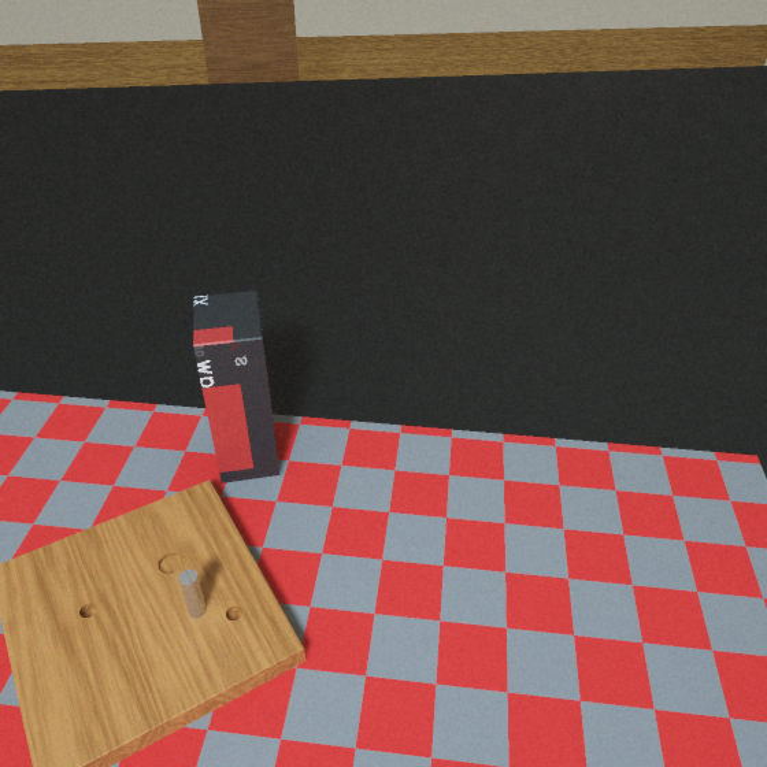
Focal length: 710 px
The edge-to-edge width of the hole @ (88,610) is 0.8 cm.
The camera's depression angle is 40°.
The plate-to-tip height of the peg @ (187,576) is 2.7 cm.
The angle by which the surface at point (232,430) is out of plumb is 0°.
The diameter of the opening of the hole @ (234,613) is 0.8 cm.
